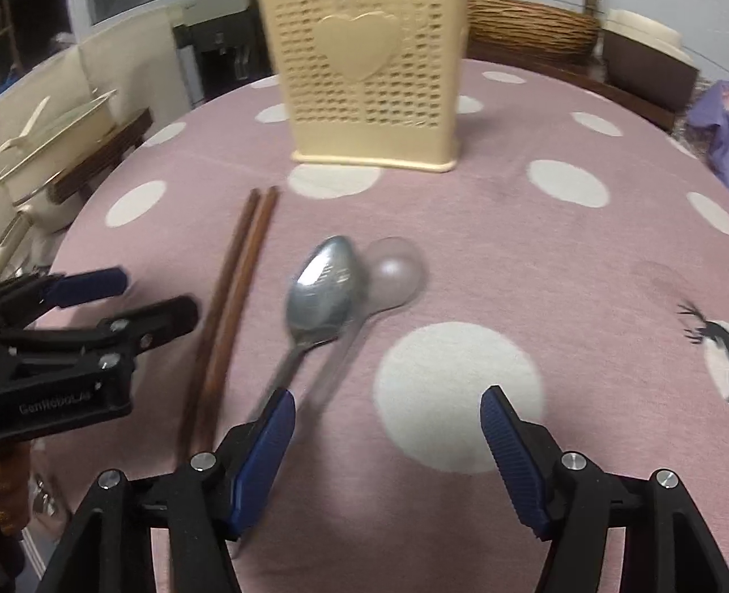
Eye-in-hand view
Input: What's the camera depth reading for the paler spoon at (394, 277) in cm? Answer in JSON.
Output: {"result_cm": 17.5}
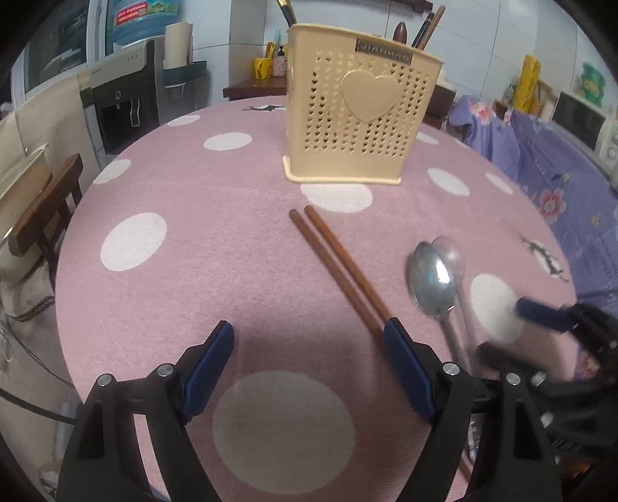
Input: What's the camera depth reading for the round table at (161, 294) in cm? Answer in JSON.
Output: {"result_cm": 13.4}
